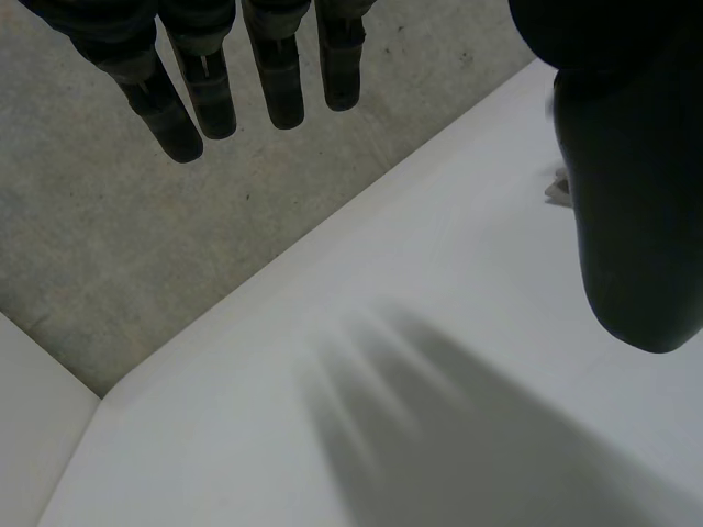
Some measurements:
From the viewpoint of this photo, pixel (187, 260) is 0.64 m away.
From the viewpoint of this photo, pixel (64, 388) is 0.57 m away.
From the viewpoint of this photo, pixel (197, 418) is 0.38 m away.
